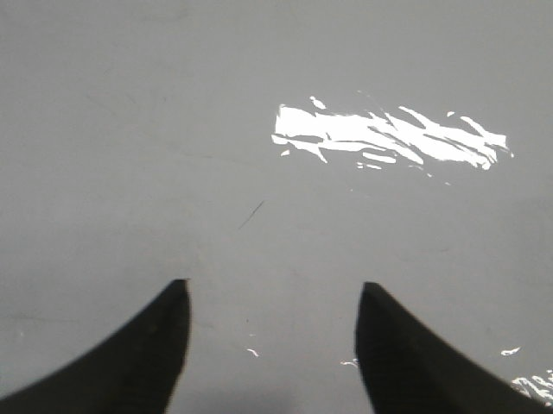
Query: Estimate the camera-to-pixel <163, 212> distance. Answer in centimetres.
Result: 18.8 cm
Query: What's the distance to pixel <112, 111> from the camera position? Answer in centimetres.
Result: 19.5 cm
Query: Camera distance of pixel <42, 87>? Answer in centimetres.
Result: 19.2 cm
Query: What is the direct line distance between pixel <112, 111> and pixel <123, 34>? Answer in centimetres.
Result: 4.0 cm
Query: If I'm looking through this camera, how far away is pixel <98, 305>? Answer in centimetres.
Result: 17.4 cm
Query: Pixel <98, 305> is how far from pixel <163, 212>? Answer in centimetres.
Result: 4.5 cm
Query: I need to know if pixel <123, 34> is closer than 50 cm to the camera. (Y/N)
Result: Y
